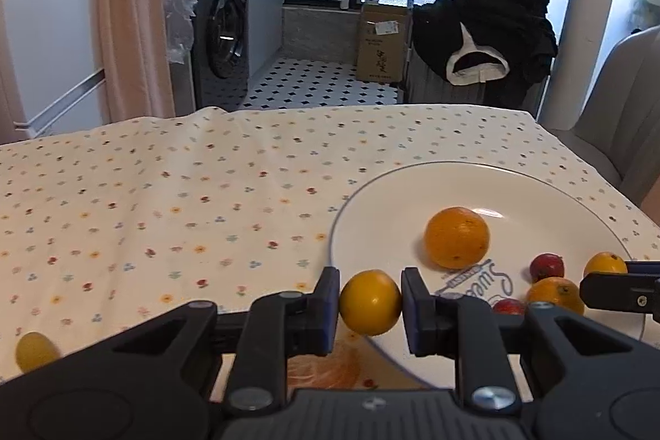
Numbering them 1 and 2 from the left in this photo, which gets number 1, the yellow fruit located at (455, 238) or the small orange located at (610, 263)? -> The yellow fruit.
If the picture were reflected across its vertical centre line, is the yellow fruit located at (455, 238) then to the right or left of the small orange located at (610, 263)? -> Right.
